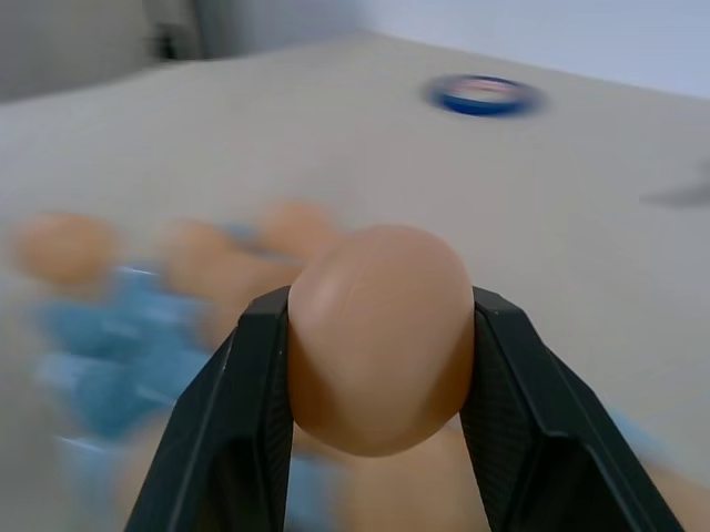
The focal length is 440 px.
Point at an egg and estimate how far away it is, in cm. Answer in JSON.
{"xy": [381, 305], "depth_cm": 7.5}
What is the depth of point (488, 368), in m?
0.07
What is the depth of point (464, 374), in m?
0.08
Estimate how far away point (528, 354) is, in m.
0.07
